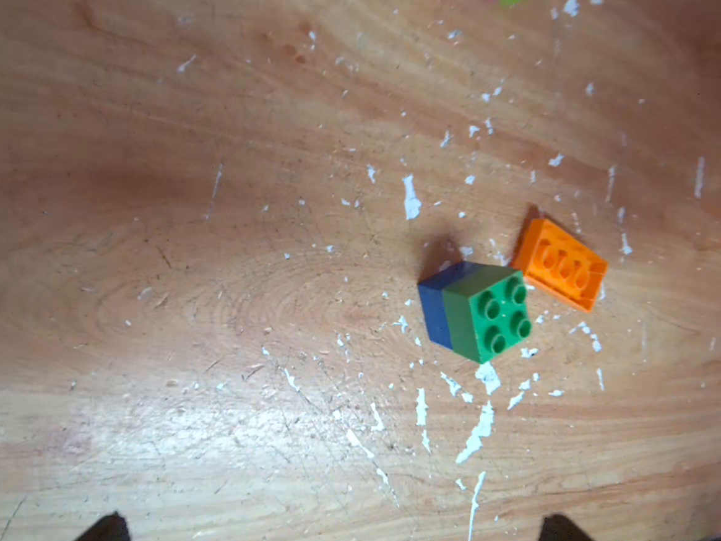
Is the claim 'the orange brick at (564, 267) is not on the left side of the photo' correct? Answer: yes
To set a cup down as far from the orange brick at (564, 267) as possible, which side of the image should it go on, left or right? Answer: left
